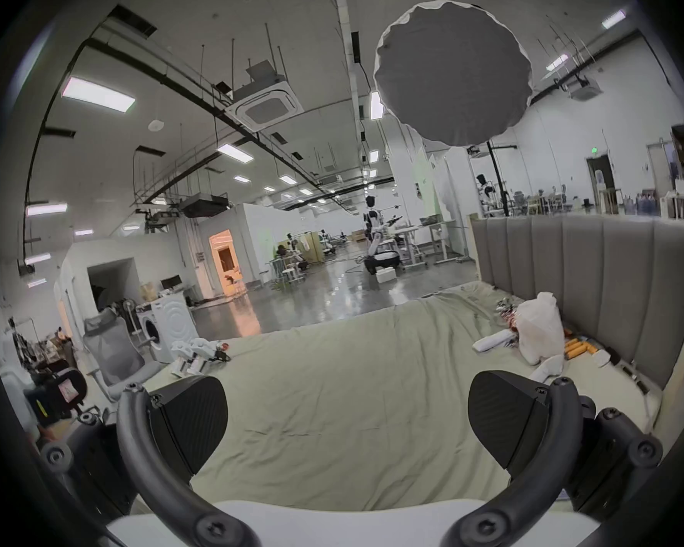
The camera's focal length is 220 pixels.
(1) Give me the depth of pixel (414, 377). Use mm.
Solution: 583 mm
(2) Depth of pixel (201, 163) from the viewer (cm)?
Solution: 437.8 cm
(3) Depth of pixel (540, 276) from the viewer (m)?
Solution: 0.573 m
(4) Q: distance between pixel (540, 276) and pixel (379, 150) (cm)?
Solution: 775.0 cm
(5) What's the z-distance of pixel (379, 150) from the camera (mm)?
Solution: 6927 mm
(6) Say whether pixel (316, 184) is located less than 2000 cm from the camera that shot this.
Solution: yes
